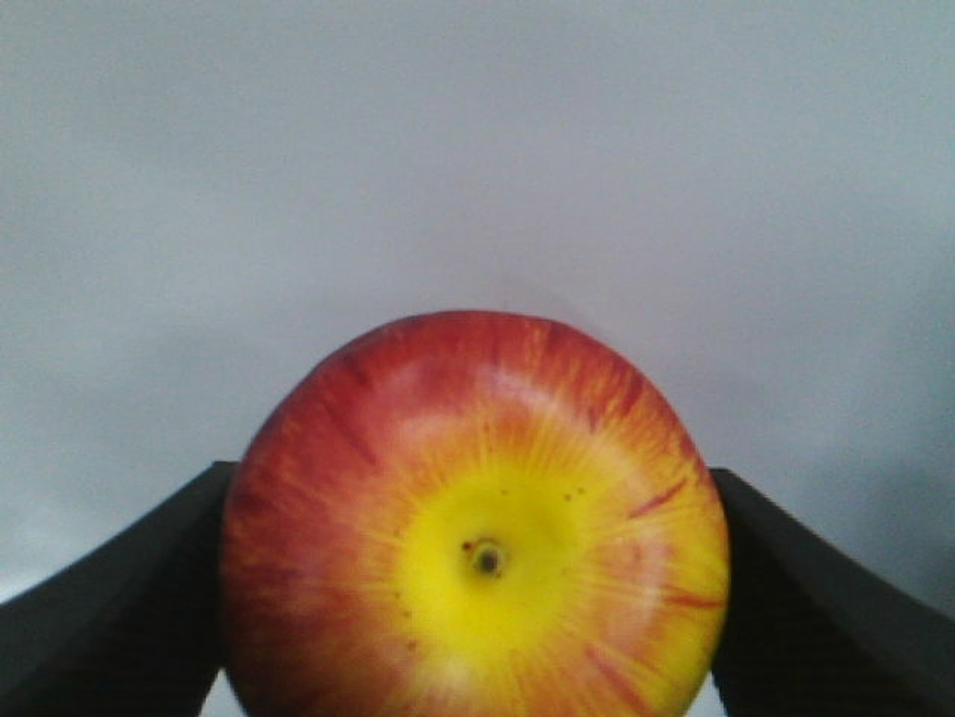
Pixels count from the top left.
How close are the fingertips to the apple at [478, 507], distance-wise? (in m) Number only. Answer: 0.029
